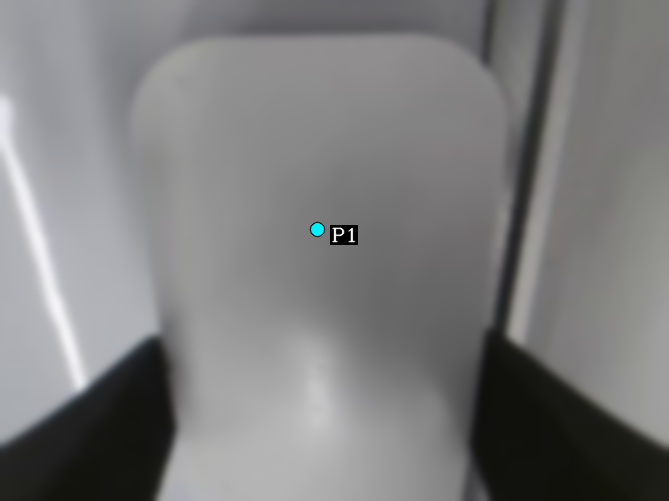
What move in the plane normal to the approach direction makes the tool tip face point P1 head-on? Left by 0.0cm, up by 3.7cm
